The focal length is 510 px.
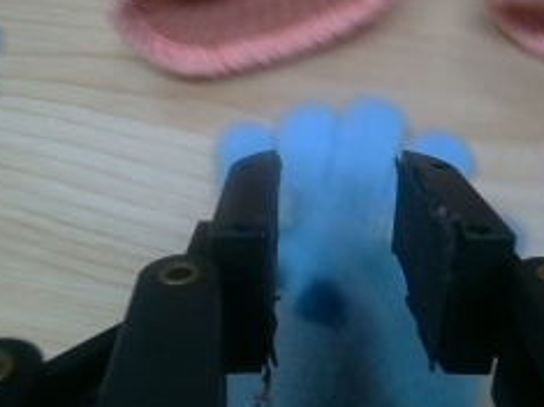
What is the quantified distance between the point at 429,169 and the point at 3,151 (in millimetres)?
147

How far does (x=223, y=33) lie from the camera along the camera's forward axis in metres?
0.164

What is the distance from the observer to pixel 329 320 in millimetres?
135

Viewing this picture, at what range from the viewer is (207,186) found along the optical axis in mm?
158

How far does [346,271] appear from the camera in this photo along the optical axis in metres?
0.140

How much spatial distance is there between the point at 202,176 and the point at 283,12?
0.062 metres

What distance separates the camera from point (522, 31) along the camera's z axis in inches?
6.46

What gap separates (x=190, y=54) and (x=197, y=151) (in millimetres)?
32

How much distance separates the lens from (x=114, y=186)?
0.162m

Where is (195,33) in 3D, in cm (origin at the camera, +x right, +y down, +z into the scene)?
(-2.5, -5.5, 16.1)

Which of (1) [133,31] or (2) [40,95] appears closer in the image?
(1) [133,31]

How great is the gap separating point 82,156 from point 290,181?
7.1 cm

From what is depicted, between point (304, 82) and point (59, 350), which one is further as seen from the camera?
point (304, 82)

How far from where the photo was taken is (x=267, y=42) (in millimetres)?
168

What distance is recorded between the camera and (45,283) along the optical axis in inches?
5.88

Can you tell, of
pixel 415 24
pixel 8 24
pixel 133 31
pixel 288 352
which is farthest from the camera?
pixel 8 24

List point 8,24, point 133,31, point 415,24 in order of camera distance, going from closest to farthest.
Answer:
point 133,31
point 415,24
point 8,24

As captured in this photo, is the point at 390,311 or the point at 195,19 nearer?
the point at 390,311

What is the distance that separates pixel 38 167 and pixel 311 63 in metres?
0.099

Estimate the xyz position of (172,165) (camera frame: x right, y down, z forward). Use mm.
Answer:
(-32, -13, 163)

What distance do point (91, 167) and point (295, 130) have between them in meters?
0.068

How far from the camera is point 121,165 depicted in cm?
16.5

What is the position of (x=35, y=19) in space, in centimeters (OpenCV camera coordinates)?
(-9.6, -7.5, 20.3)
